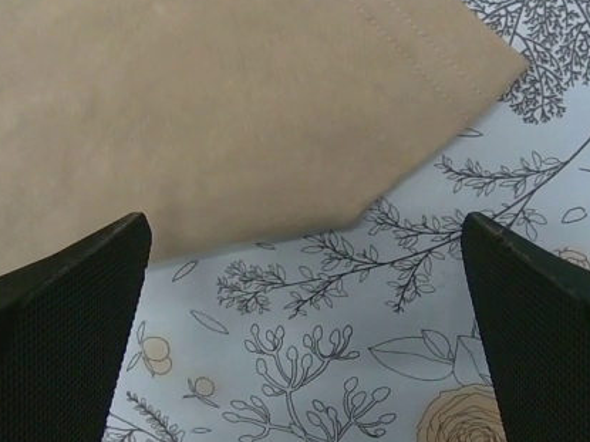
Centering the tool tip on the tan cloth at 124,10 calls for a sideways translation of 5.5cm to the left.
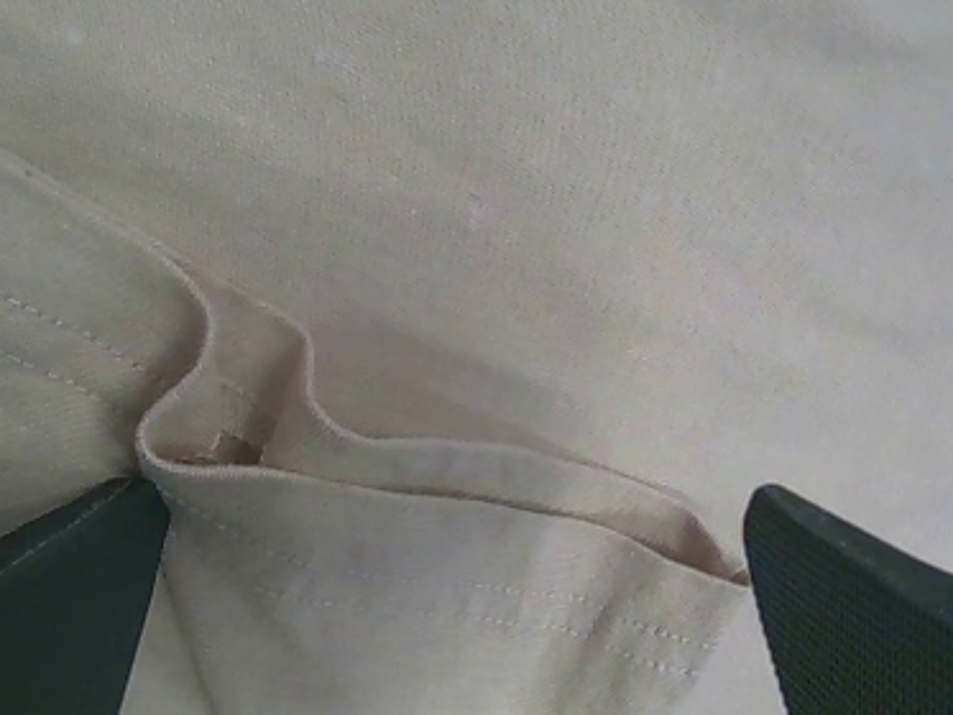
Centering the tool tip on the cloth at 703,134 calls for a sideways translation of 4.5cm to the right.
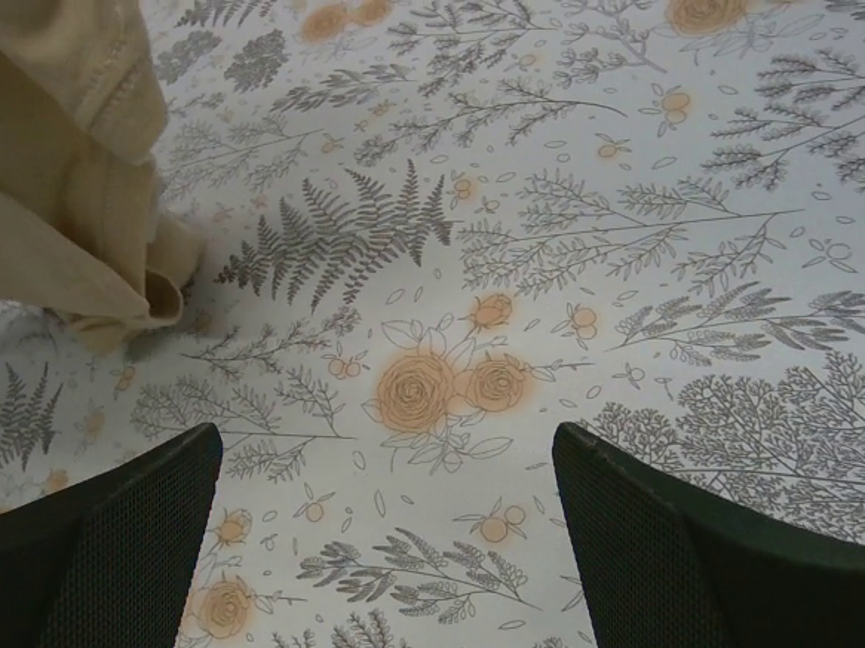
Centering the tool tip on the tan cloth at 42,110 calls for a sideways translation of 14.8cm to the left.
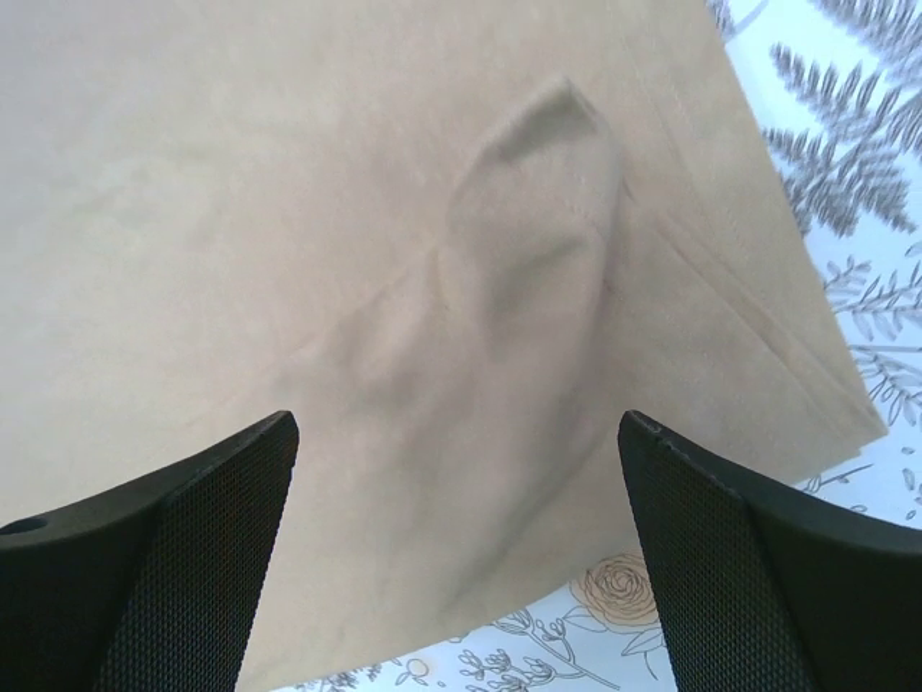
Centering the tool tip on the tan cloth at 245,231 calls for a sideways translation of 7.7cm to the left.
